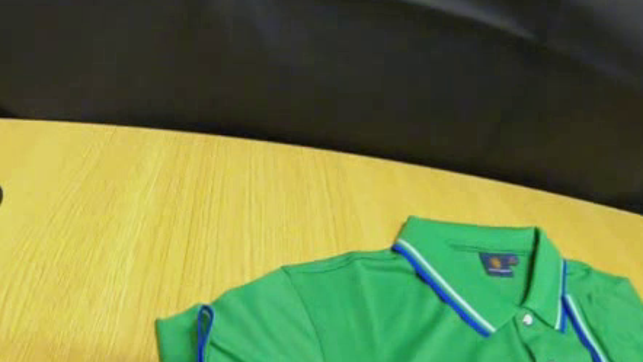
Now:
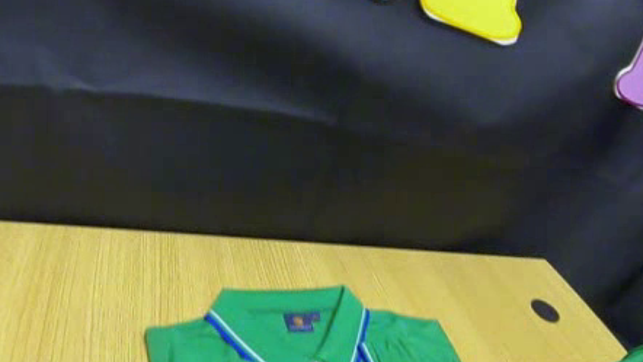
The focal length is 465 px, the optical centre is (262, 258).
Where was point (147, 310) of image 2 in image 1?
[319, 234]
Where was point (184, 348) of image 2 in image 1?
[370, 282]
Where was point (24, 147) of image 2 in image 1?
[166, 37]
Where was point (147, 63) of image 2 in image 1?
out of view
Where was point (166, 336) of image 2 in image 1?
[348, 266]
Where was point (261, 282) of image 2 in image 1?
[445, 214]
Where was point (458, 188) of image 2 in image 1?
[637, 137]
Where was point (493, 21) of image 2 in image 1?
out of view
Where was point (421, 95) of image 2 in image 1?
[612, 25]
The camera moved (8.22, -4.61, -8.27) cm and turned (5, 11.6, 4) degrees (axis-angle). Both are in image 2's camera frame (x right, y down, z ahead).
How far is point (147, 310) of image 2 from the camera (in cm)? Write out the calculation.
Match in image 1: (319, 234)
Lens distortion: too large to triangulate
Depth by eye ~ 43.3 cm
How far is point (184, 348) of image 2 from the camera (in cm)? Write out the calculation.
Match in image 1: (370, 282)
Lens distortion: too large to triangulate
Depth by eye ~ 40.0 cm
